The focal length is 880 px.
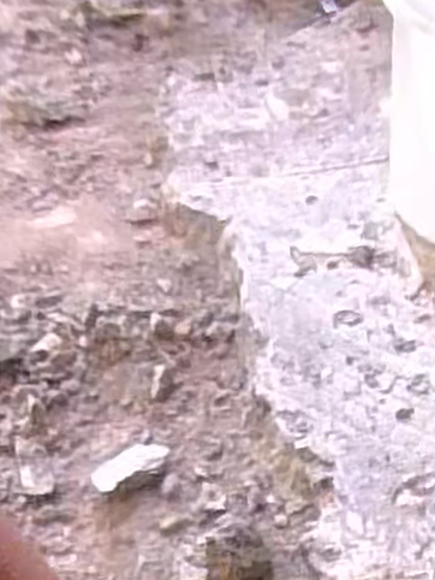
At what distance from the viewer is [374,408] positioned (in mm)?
708

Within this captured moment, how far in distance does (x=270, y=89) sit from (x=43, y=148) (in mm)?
288

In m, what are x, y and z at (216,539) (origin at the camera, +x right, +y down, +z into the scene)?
(-0.001, 0.177, 0.612)

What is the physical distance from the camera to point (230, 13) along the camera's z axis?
1.330 meters

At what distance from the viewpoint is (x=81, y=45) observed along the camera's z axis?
1.286 meters

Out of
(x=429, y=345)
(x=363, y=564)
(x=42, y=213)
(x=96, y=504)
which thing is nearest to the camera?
(x=363, y=564)

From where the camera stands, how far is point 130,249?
94.9 centimetres

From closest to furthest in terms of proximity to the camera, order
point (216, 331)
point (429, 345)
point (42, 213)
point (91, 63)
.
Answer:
point (429, 345) → point (216, 331) → point (42, 213) → point (91, 63)

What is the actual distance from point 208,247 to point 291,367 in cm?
22.2

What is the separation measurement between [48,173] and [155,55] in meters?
0.299

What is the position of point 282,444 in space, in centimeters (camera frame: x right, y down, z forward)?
(5.3, 12.5, 70.5)

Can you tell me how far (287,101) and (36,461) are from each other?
576 mm

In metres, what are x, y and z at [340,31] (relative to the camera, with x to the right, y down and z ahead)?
(0.168, -0.346, 1.227)

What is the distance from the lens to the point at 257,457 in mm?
714

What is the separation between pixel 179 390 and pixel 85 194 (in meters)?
0.353

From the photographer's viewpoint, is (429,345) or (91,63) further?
(91,63)

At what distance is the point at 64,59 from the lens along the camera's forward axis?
1258 mm

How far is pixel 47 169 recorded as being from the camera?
108.8 cm

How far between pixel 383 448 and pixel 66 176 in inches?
22.40

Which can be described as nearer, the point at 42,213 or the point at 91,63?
the point at 42,213

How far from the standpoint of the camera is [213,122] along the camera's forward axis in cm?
108.1

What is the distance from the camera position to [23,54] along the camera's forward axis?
1.263 m

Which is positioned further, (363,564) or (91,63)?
(91,63)
